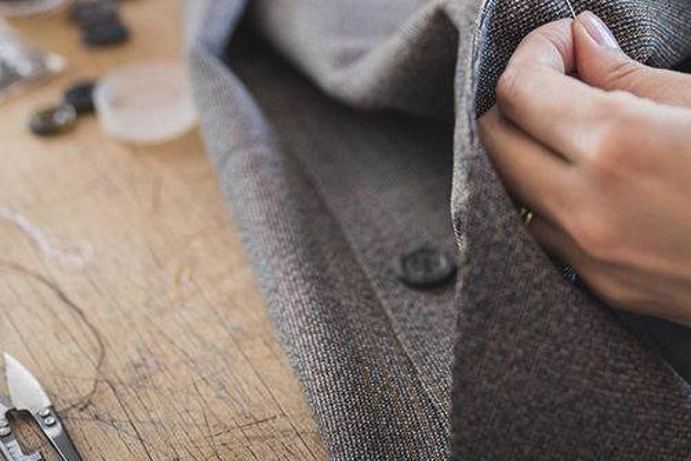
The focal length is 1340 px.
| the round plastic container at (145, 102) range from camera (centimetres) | 43.2 |
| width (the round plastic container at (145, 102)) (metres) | 0.031 |
